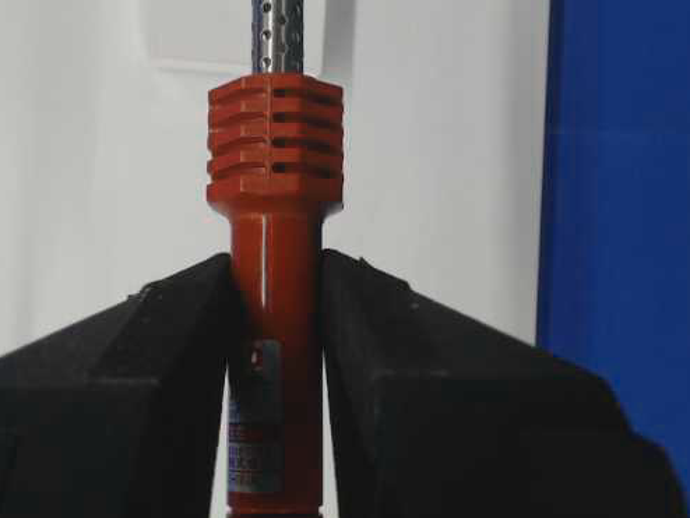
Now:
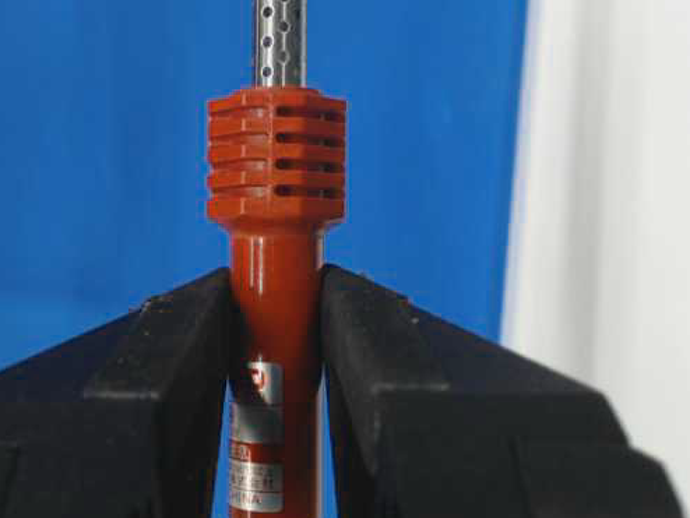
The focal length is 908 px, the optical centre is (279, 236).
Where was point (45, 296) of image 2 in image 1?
out of view
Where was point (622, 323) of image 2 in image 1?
[48, 96]
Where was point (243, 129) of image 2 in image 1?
moved
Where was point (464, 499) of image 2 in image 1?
on the gripper
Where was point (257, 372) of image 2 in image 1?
moved
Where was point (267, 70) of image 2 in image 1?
moved
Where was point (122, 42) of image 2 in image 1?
out of view
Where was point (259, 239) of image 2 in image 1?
moved
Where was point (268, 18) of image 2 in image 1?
moved
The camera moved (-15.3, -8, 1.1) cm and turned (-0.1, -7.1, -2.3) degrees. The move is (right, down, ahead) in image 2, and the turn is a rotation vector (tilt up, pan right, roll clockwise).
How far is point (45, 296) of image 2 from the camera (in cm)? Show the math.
In image 1: out of view, so can't triangulate
Depth ≈ 29.3 cm
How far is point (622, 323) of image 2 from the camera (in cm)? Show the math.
In image 1: (48, 96)
Lens distortion: small
Without the rotation = (48, 96) rotated by (0.1, 7.1, 2.3) degrees = (170, 91)
Parallax in x = 170 − 622 = -452 px
Pixels from centre = 170 − 279 = -109 px
Depth = (focal length × move right − pixels from centre × move ahead) / parallax = (908 × (-15.3) − (-109) × 1.1) / (-452) = (-13892.4 − (-119.9)) / (-452) = -13772.5 / (-452) = 30.5 cm
